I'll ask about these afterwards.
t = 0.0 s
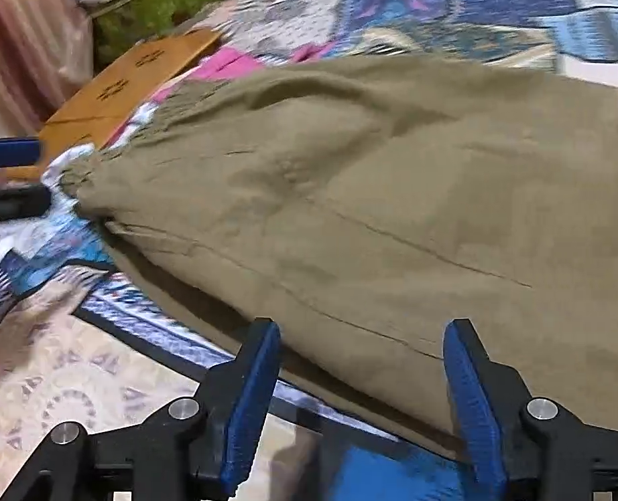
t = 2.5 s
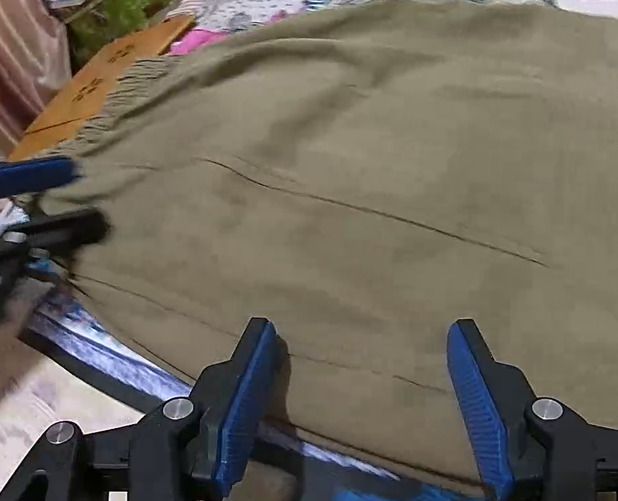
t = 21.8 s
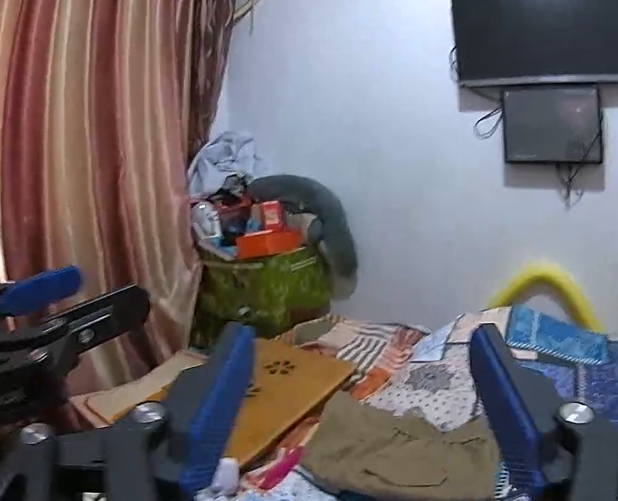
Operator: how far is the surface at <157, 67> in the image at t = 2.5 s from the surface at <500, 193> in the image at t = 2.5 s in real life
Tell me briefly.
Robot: Around 25.4 cm, point to point.
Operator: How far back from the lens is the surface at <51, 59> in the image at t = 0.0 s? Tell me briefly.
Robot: That's 141.2 cm.
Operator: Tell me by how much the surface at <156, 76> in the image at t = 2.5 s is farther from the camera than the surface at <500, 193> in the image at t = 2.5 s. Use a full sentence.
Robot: The surface at <156, 76> in the image at t = 2.5 s sits 10.9 cm further back.
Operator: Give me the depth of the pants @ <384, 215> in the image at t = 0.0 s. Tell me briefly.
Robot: 21.5 cm.
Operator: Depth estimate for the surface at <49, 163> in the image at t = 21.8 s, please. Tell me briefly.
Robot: Maybe 138.9 cm.
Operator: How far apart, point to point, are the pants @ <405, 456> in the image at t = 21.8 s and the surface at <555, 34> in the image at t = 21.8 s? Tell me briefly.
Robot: Around 148.1 cm, point to point.
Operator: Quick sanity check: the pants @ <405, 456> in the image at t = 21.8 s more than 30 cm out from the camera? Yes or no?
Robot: yes
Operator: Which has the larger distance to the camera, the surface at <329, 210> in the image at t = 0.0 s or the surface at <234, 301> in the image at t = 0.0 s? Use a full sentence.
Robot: The surface at <329, 210> in the image at t = 0.0 s, it's more distant.
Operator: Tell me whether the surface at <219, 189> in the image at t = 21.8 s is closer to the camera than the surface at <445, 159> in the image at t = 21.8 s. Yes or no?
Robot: no
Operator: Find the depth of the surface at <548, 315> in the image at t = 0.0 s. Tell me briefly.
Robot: The depth is 17.4 cm.
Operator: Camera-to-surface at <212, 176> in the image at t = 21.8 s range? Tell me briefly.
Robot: That's 208.9 cm.
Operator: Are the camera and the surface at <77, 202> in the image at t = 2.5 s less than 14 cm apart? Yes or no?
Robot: no
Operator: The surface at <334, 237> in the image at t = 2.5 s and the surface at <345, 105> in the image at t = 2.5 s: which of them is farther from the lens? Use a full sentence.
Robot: That would be the surface at <345, 105> in the image at t = 2.5 s.
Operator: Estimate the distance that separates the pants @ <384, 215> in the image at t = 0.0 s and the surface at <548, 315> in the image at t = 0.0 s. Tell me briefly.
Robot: About 9.9 cm apart.
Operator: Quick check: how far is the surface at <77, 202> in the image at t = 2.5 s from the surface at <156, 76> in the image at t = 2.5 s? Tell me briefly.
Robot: approx 11.8 cm
